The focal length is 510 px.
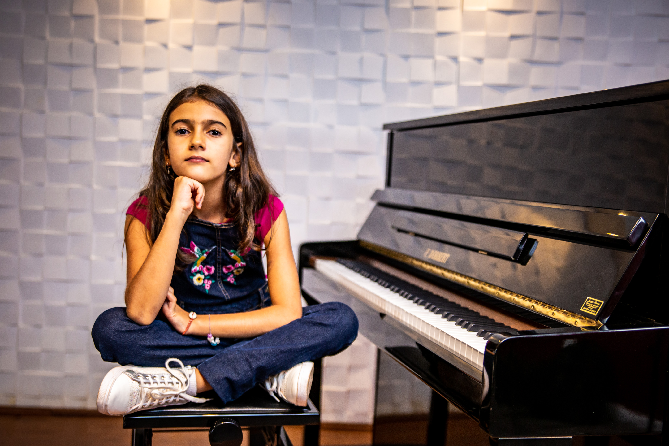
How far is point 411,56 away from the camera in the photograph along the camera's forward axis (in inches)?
98.9

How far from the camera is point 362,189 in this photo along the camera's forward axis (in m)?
2.57

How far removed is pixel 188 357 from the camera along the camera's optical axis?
1.22 metres

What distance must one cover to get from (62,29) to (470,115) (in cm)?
200

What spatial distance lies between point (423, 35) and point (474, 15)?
0.27 m

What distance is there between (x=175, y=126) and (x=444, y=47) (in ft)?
5.19

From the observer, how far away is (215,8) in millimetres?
2443

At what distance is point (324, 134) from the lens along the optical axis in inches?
99.6

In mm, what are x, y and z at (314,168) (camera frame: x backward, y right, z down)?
(-2545, -99, -268)

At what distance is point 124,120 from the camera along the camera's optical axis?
247 cm

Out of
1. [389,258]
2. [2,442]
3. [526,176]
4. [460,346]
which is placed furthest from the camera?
[2,442]

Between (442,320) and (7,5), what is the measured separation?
2.49m

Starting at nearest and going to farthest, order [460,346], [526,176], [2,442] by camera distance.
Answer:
[460,346] < [526,176] < [2,442]

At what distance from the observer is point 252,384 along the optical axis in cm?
115

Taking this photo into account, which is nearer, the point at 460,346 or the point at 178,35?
the point at 460,346

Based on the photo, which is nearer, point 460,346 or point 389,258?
point 460,346

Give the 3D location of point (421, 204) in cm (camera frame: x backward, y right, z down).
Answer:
(-170, 29, -6)

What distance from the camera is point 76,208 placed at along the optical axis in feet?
8.17

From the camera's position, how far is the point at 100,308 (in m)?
2.54

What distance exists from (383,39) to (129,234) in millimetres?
1638

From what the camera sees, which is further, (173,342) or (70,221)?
(70,221)

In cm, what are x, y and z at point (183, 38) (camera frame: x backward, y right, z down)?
(-245, -72, -88)

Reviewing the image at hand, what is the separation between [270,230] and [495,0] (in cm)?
178
